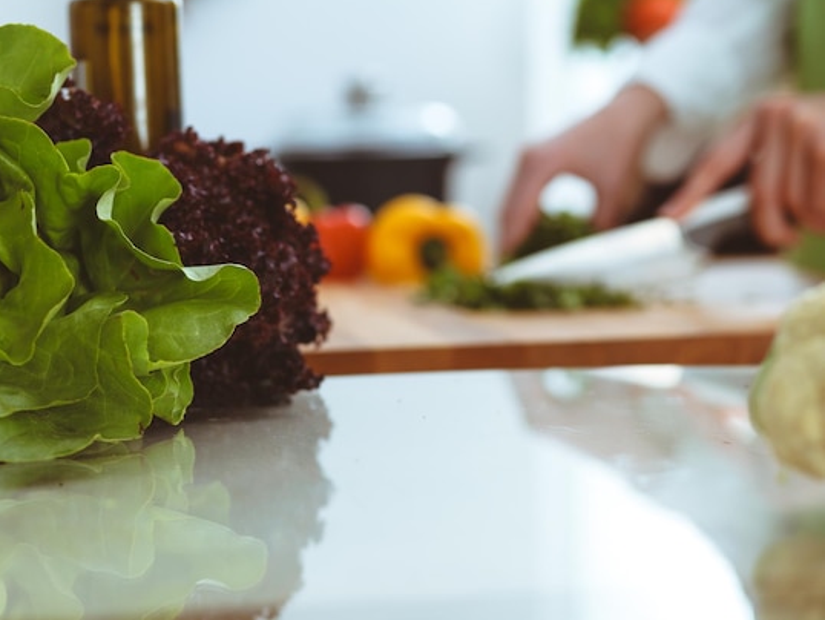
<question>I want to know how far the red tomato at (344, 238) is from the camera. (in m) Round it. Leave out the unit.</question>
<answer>1.6</answer>
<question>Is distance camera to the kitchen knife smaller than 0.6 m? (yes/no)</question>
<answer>No</answer>
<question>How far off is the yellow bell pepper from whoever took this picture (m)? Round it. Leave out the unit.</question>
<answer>1.6</answer>
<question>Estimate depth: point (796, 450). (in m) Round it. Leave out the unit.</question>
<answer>0.8</answer>
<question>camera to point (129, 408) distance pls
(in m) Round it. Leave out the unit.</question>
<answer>0.8</answer>
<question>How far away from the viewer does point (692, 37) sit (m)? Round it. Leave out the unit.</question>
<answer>1.6</answer>
